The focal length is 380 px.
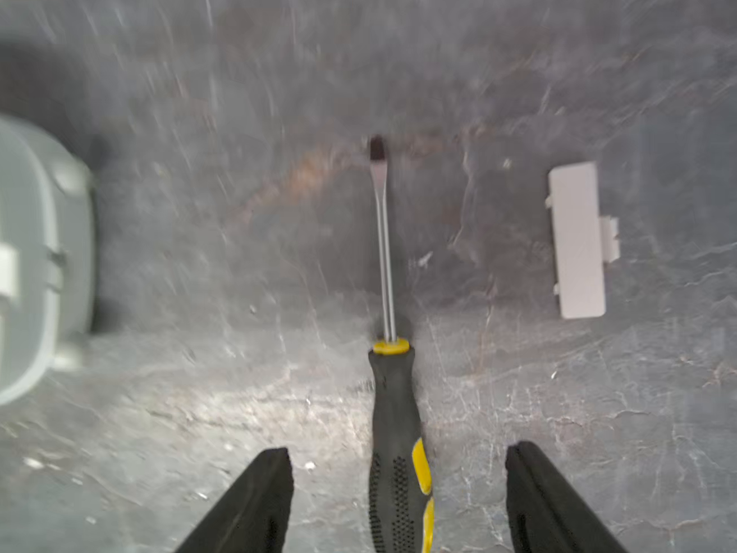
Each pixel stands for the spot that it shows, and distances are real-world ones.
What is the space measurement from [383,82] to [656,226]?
0.124 meters

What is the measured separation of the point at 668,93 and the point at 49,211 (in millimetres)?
230

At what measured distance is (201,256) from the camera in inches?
5.98

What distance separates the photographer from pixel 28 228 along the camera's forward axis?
0.128 m

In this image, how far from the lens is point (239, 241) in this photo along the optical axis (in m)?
0.151

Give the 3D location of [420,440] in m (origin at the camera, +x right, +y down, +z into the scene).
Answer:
(0.021, 0.059, 0.148)

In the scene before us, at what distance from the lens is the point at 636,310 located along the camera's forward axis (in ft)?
0.501

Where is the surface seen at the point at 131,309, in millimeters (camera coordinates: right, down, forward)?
(-92, 12, 156)

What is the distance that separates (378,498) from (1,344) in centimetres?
13.1

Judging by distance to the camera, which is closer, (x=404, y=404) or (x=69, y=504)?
(x=404, y=404)

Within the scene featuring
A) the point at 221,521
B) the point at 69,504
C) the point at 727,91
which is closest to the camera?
the point at 221,521

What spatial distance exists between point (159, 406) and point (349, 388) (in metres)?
0.077

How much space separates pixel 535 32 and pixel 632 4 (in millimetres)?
40

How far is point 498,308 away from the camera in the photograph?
0.503 feet

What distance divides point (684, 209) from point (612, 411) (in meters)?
0.086

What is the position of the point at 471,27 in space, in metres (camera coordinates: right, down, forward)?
(0.039, -0.088, 0.137)

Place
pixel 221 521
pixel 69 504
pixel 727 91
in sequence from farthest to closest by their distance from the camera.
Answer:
pixel 69 504, pixel 727 91, pixel 221 521

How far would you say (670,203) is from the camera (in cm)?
14.5

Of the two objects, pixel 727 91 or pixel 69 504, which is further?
pixel 69 504

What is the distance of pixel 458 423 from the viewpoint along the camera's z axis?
16.2 cm

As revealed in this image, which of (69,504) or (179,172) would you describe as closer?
(179,172)

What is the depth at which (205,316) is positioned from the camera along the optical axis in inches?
6.13

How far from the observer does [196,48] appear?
0.459 feet
